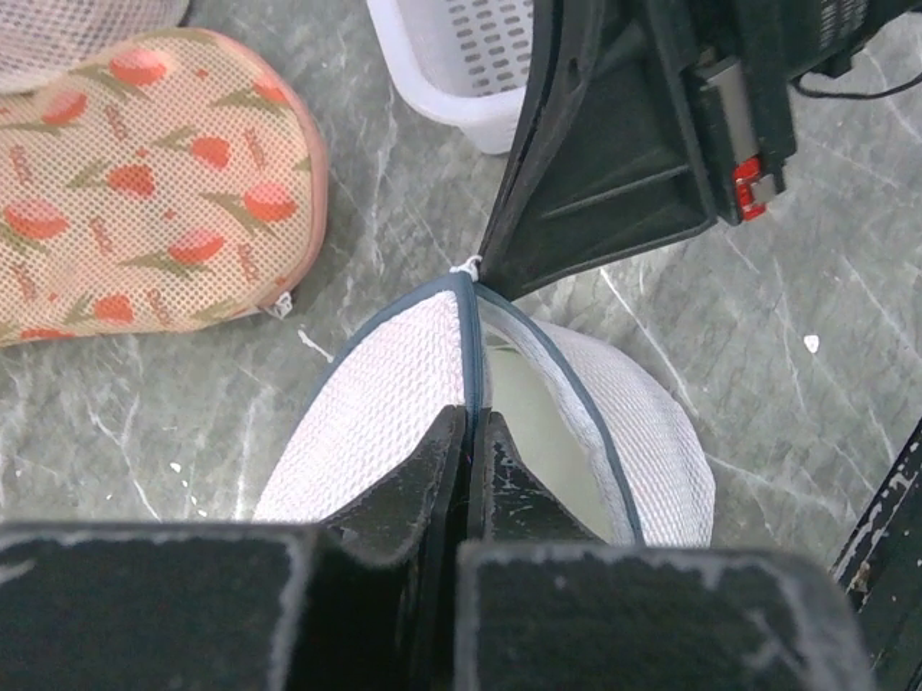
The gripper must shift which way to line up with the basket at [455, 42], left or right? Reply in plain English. For the basket at [455, 42], it's left.
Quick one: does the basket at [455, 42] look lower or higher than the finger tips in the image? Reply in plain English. In the image, the basket at [455, 42] appears higher than the finger tips.
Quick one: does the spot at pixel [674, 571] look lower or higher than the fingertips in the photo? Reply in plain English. The spot at pixel [674, 571] is lower in the photo.
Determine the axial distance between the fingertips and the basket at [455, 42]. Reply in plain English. Roughly 32.0 cm ahead of the tips.
